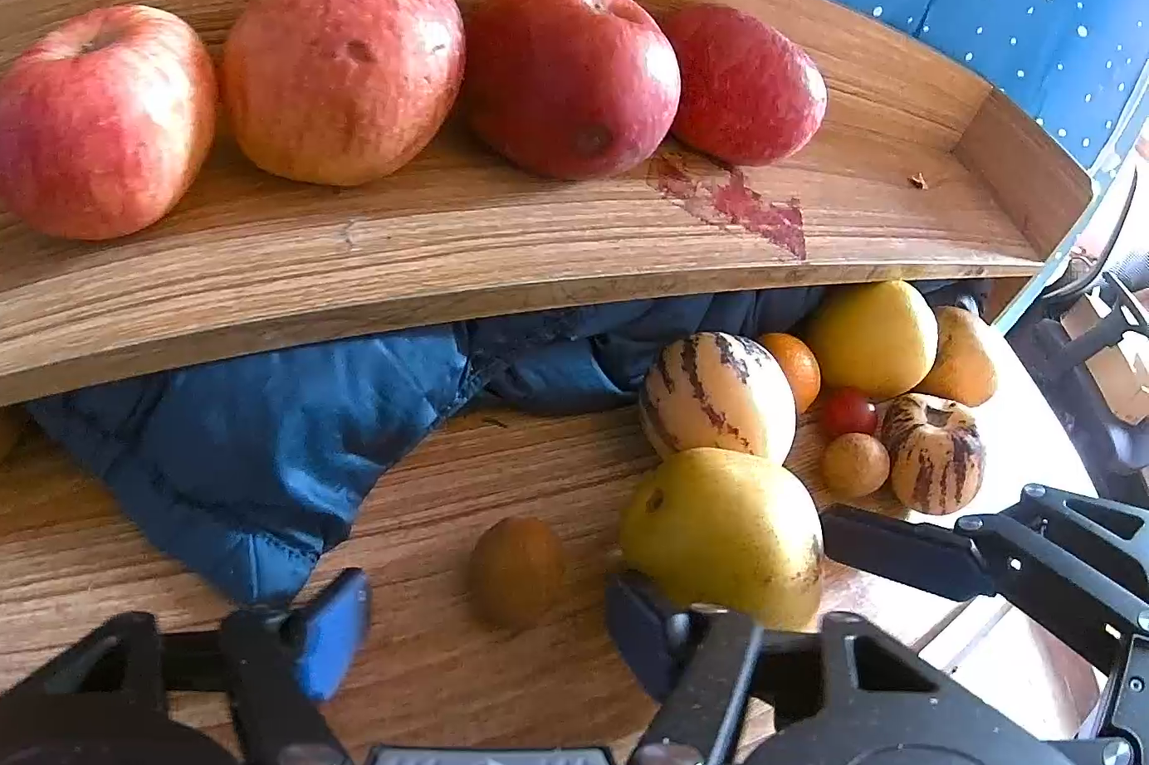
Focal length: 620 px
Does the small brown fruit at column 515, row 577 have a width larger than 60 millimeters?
nope
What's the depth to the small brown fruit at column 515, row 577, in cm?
Roughly 16.2 centimeters.
